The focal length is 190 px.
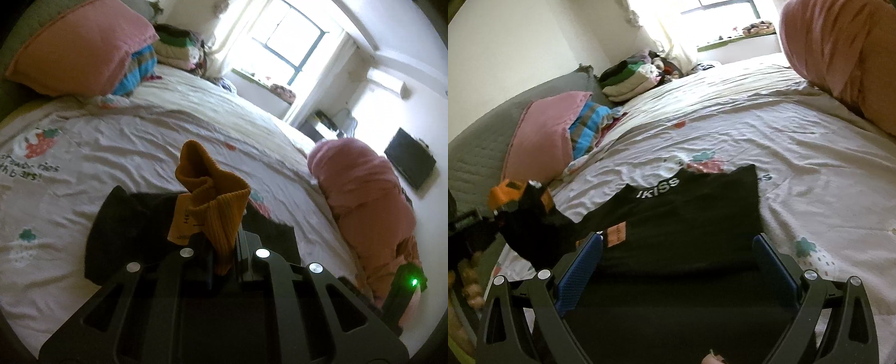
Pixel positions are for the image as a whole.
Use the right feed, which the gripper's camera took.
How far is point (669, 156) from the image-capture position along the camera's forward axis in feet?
1.516

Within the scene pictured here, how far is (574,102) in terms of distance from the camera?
2.777ft

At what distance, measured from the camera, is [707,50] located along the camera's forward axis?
7.086 ft

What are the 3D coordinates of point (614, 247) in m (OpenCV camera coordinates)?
(-0.103, 0.116, 0.307)

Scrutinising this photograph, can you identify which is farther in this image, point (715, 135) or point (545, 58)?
point (545, 58)

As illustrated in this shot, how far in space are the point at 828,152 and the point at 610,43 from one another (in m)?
2.989

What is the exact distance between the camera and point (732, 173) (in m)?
0.313

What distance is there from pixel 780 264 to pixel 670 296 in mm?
171

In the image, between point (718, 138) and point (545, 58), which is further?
point (545, 58)

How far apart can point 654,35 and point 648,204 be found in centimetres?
263.5

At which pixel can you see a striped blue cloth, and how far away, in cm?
[587,126], 80.9 cm

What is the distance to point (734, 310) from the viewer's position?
155 millimetres

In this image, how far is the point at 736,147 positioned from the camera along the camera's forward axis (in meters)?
0.384

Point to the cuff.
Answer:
[504,193]

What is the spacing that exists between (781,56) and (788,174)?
1389mm

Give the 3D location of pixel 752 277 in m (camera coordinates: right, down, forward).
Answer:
(0.090, 0.108, 0.177)

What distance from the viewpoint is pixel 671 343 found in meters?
0.146

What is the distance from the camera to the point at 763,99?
0.496 metres

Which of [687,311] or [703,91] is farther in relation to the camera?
[703,91]
